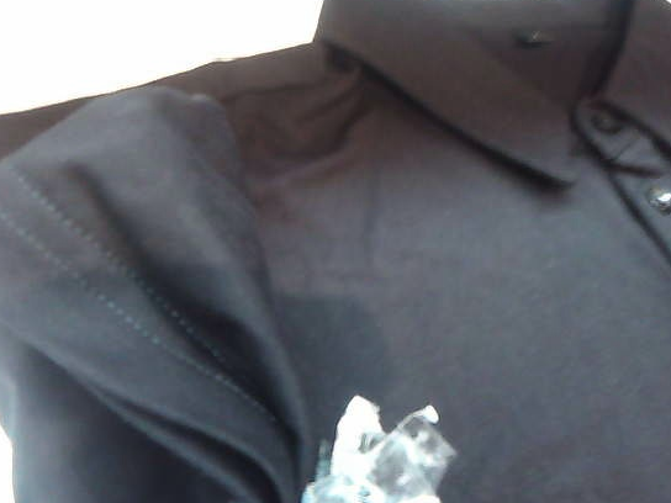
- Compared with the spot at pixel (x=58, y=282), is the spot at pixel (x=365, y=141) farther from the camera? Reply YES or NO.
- YES
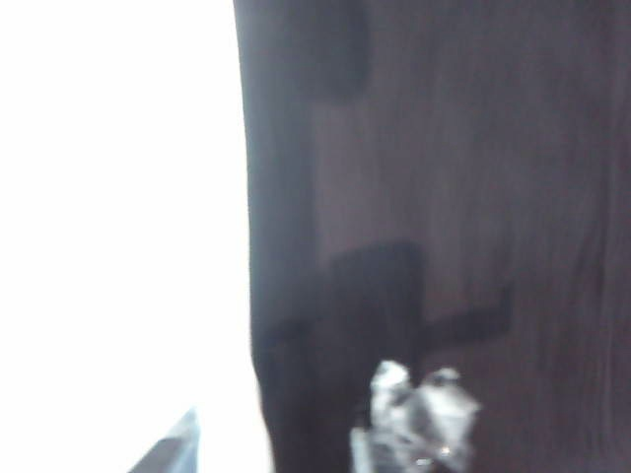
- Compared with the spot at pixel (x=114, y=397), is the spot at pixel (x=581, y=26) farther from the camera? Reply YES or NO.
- YES
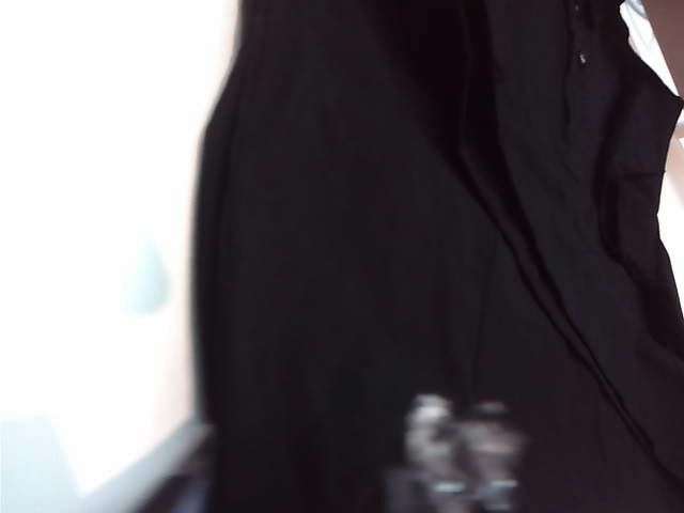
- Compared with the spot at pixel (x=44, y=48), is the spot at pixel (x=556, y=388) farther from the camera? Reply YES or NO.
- YES
